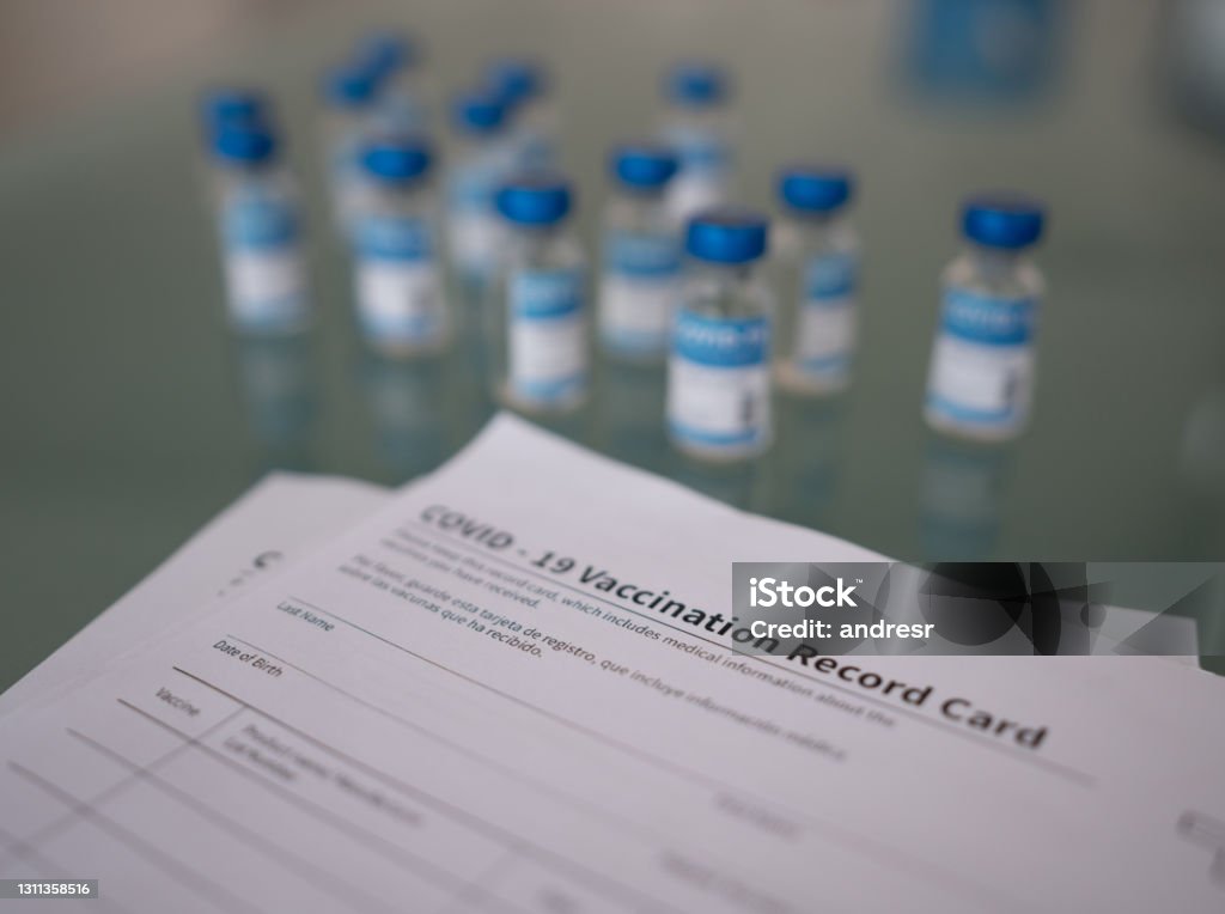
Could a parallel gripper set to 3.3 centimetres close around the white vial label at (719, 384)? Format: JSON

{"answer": true}

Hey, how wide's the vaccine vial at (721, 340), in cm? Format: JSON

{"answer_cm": 1.5}

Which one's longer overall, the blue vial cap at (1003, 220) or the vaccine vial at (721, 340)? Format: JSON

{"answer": "vaccine vial"}

